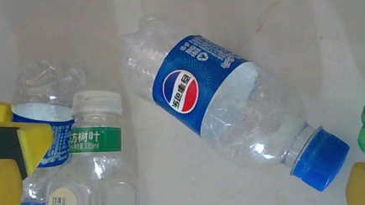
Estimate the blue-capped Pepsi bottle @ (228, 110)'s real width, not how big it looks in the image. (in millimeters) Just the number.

54

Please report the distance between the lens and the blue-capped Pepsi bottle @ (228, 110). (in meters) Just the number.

0.184

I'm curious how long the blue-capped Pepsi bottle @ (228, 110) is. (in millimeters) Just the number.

152

